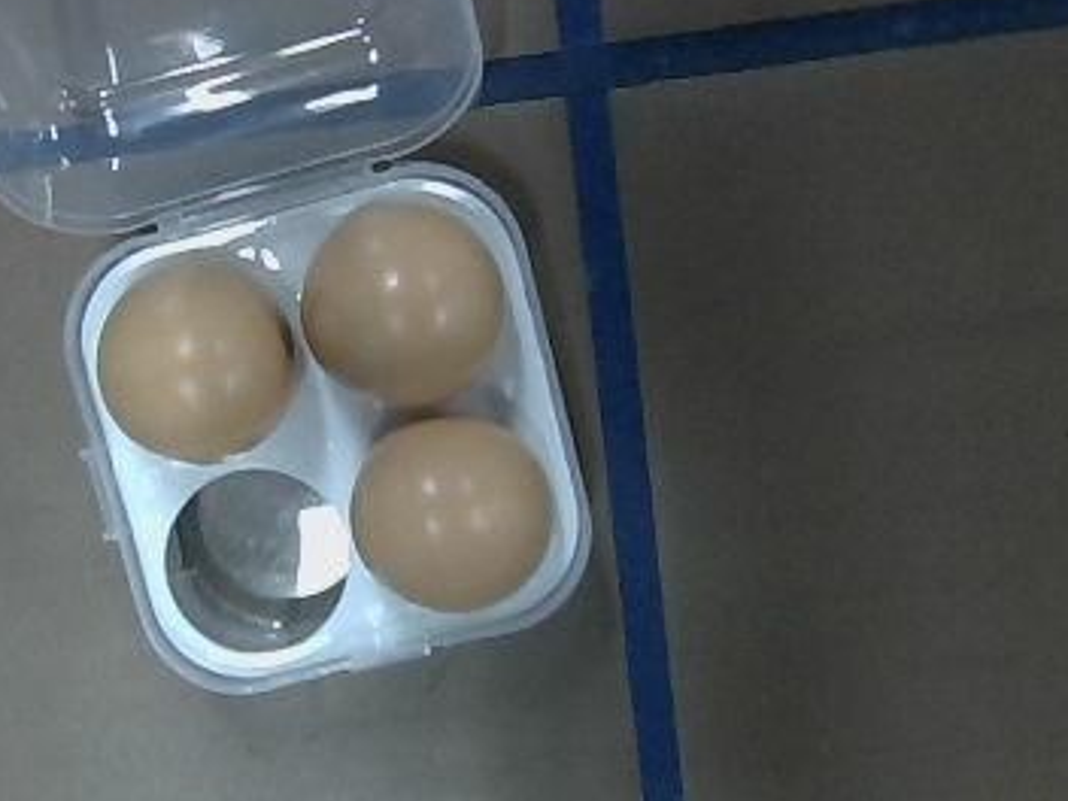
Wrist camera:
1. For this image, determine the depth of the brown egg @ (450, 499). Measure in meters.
About 0.275 m
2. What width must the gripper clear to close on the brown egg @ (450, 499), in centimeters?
About 4.1 cm
